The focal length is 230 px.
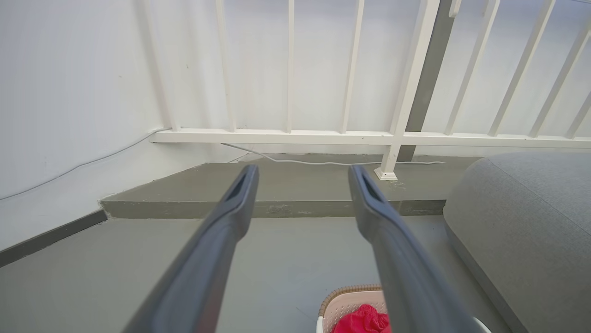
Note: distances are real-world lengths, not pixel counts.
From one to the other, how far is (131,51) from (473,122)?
4.487 ft

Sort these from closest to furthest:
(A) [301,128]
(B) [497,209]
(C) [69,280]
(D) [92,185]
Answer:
(B) [497,209]
(C) [69,280]
(D) [92,185]
(A) [301,128]

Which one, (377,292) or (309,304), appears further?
(309,304)

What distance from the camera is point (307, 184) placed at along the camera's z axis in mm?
844

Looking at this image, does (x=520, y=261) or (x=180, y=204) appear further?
(x=180, y=204)

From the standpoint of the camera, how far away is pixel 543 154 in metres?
0.53

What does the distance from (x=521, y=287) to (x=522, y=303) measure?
0.03 metres

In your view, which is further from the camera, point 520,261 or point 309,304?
point 309,304

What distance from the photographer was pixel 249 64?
2.954 ft

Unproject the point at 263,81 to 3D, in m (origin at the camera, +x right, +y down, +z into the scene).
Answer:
(-0.133, -0.324, 0.938)

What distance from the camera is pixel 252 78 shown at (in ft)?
3.06

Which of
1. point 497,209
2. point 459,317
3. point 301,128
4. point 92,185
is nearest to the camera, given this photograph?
point 459,317

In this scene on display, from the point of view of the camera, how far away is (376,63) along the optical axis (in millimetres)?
926

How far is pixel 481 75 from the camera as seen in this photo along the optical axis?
3.027ft

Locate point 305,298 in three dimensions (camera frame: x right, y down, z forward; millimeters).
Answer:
(25, 352, 561)

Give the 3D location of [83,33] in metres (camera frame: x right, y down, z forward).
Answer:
(-0.527, -0.310, 0.527)

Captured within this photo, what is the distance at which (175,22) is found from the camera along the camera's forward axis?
666mm

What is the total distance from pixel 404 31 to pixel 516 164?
2.092ft

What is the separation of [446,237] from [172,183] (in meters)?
0.97

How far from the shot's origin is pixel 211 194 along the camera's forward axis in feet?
2.55

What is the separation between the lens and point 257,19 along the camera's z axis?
32.37 inches

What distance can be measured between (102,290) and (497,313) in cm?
99.4

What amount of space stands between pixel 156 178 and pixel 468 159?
53.93 inches
